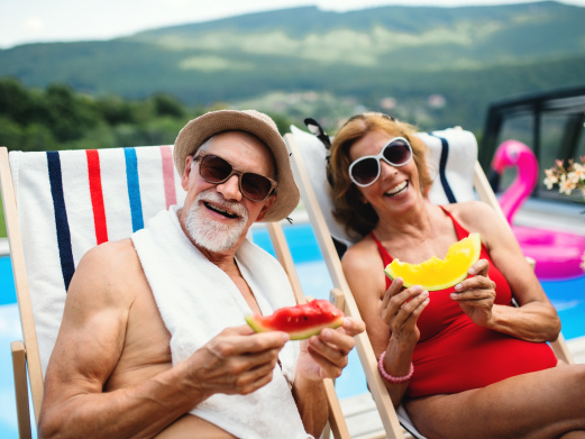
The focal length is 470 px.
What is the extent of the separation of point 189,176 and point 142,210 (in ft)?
2.11

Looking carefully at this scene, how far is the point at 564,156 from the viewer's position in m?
10.4

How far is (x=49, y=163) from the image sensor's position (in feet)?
9.24

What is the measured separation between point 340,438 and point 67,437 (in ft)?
4.38

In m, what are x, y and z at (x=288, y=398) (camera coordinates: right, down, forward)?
(-0.02, 0.79, 2.06)

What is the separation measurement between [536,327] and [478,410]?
666 millimetres

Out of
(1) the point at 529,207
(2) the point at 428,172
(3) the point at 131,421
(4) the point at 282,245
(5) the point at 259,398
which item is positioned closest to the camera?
(3) the point at 131,421

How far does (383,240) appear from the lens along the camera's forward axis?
10.3 feet

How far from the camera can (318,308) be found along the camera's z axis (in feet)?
5.90

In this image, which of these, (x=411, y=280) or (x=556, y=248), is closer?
(x=411, y=280)

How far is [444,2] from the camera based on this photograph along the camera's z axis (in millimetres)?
63771

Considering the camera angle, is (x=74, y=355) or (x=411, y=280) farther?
(x=411, y=280)

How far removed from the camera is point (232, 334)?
1571 mm

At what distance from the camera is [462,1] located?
62.7 m

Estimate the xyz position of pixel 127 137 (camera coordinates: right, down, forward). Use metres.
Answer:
(-10.20, -5.06, 29.18)

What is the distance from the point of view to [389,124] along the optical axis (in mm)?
3251

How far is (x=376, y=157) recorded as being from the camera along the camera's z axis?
3028mm

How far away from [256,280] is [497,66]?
52.8 meters

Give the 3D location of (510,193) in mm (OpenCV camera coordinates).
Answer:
(2804, -332, 5948)

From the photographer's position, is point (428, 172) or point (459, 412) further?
point (428, 172)

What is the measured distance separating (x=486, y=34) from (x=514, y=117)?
182 feet

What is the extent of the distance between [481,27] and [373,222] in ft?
218

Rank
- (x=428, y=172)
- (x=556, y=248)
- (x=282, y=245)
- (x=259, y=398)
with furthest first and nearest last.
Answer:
(x=556, y=248) > (x=428, y=172) > (x=282, y=245) > (x=259, y=398)
